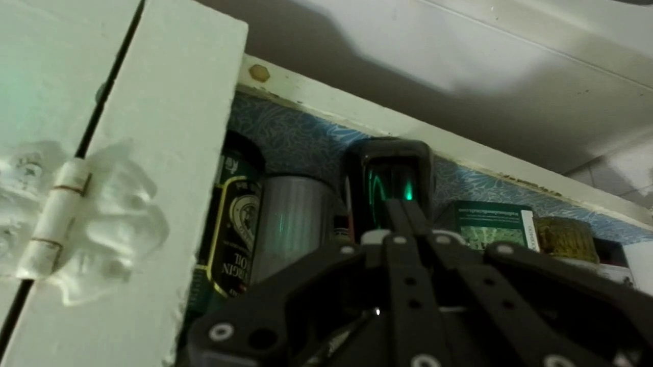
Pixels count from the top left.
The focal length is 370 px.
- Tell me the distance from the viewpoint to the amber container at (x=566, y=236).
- 325 mm or so.
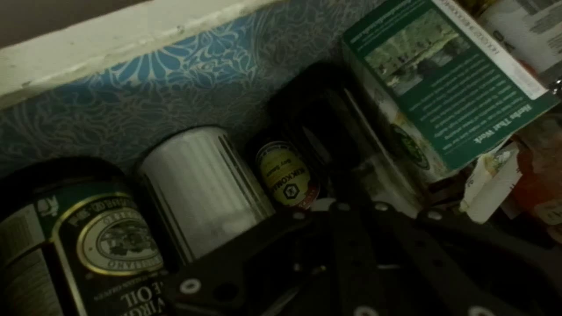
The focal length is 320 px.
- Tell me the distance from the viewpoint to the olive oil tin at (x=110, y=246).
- 149 mm or so.
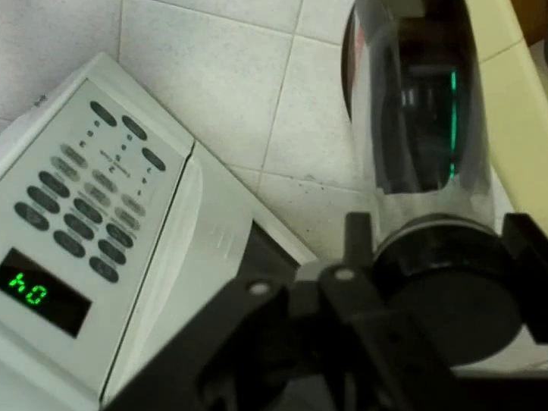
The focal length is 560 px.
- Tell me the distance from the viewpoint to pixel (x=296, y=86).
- 382 mm or so.
